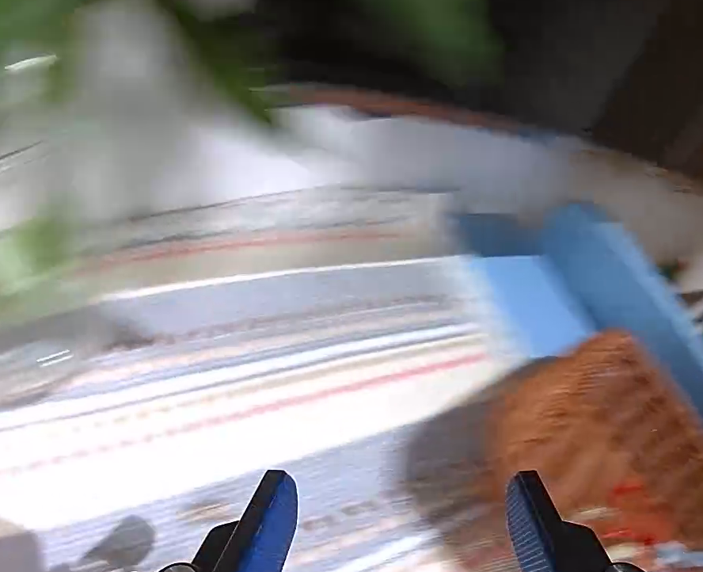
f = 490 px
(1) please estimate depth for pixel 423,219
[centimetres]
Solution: About 41.0 centimeters.
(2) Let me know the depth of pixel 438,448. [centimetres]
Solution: About 28.4 centimeters.
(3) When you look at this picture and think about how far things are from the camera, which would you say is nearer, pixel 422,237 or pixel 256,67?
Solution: Pixel 256,67.
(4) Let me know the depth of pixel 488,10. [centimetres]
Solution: About 17.1 centimeters.
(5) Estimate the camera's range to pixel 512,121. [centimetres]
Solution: About 22.8 centimeters.
